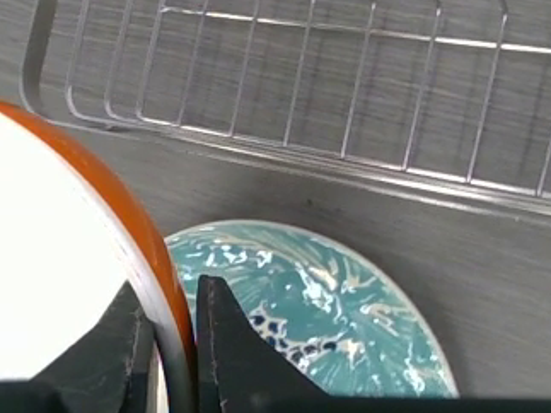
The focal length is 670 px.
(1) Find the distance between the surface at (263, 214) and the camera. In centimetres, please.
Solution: 36.8
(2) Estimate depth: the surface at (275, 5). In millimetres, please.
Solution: 375
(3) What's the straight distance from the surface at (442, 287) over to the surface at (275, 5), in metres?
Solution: 0.176
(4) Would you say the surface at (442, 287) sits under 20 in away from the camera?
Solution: Yes
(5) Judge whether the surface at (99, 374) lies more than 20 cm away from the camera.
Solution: No
